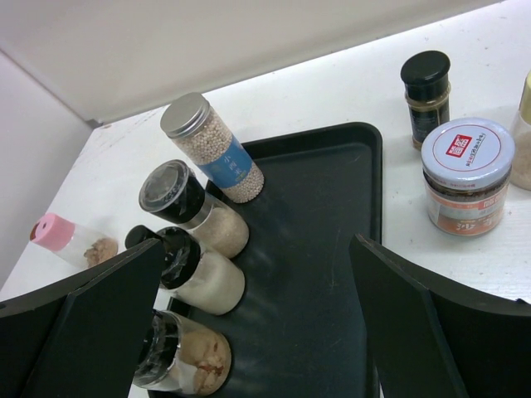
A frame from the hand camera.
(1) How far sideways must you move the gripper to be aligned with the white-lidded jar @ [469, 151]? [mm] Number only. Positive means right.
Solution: +157
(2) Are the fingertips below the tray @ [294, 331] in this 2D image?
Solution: Nope
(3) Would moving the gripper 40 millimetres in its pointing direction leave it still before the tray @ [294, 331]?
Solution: Nope
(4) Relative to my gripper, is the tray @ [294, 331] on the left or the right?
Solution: right
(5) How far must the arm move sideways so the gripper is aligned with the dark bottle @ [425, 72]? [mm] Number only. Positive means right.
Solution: +148
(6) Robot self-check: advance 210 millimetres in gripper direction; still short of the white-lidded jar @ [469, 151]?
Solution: Nope
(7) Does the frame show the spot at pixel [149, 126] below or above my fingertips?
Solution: Above
